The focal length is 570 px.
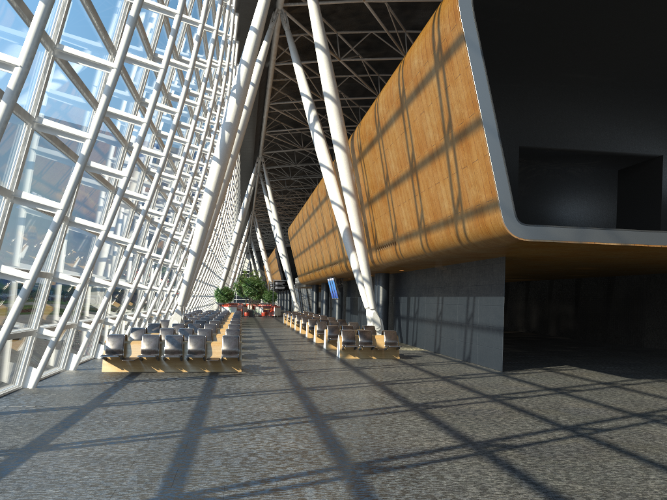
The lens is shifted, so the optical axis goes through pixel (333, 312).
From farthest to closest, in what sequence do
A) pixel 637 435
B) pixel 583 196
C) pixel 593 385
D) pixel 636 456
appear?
1. pixel 583 196
2. pixel 593 385
3. pixel 637 435
4. pixel 636 456

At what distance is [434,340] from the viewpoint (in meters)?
20.4

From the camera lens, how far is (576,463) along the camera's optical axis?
6563 mm

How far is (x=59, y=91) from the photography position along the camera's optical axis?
360 inches

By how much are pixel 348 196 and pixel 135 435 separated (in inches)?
601

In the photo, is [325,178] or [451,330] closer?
[451,330]

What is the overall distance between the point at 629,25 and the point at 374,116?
7075 mm

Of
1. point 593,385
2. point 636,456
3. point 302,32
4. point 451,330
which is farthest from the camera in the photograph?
point 302,32

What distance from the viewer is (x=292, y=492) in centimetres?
540

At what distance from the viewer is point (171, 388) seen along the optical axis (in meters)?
11.3

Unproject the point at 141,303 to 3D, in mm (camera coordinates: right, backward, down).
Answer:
(-6375, -19020, -285)

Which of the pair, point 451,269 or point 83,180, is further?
point 451,269

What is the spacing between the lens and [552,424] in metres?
8.65

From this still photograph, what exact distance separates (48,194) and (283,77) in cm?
3248

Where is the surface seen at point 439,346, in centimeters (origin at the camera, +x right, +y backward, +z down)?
(367, -1993, 119)

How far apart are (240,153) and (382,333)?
34.6 metres

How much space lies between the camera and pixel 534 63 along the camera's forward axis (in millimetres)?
15615

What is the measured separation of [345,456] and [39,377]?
23.7ft

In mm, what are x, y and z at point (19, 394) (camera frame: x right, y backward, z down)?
(-5611, -10253, 1474)

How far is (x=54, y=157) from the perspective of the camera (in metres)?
9.69

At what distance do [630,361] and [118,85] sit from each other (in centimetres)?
1698

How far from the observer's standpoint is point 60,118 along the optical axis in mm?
9497
